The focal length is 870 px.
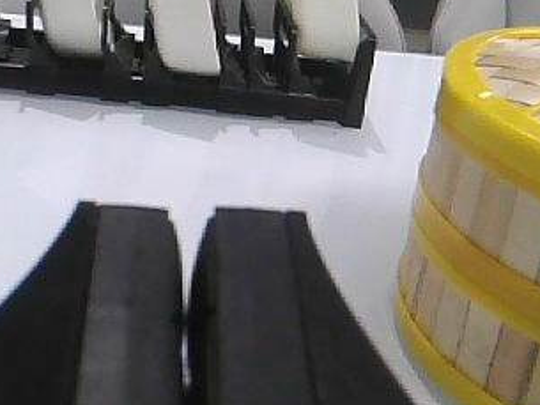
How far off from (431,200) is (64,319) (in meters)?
0.368

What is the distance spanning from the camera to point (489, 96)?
39.9cm

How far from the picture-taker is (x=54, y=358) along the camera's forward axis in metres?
0.083

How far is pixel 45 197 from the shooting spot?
54.2 centimetres

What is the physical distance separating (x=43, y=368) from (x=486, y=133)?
331 mm

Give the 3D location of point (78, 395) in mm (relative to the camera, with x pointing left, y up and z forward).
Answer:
(18, -17, 82)

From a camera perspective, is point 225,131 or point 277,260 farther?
point 225,131

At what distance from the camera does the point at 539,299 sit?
387 millimetres

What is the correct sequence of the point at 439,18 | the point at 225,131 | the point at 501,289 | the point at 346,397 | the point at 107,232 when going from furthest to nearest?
the point at 439,18, the point at 225,131, the point at 501,289, the point at 107,232, the point at 346,397

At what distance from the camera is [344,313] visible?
97 millimetres

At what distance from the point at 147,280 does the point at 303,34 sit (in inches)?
24.74

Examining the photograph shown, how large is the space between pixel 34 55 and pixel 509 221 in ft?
1.444

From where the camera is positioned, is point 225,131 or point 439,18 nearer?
point 225,131

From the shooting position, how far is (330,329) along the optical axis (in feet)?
0.309

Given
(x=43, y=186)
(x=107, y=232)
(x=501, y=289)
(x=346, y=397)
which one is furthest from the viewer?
(x=43, y=186)

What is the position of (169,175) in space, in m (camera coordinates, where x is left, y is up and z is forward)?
(0.069, 0.018, 0.597)

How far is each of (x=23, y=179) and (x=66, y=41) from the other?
17.3 cm

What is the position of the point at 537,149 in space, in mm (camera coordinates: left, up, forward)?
(-108, 23, 367)

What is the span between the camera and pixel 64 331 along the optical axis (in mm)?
87

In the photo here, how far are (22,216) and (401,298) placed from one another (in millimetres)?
222

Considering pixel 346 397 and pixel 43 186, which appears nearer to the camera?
pixel 346 397

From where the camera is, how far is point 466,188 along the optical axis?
40.9 cm

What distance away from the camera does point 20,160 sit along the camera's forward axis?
58.3cm
